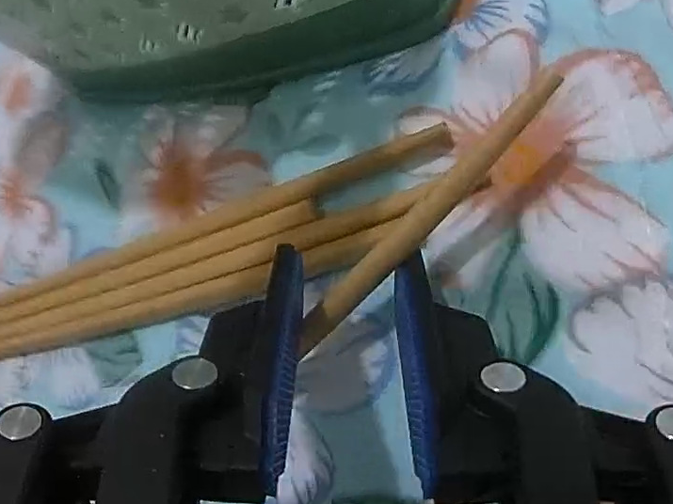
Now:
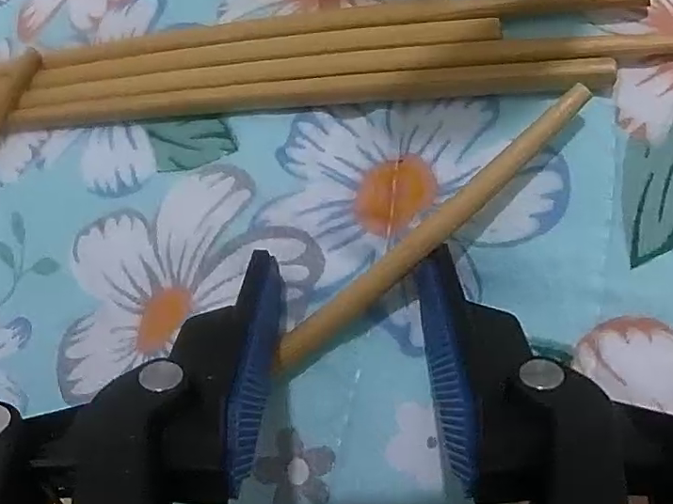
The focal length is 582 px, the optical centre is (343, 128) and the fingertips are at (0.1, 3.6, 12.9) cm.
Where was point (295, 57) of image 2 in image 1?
[166, 272]
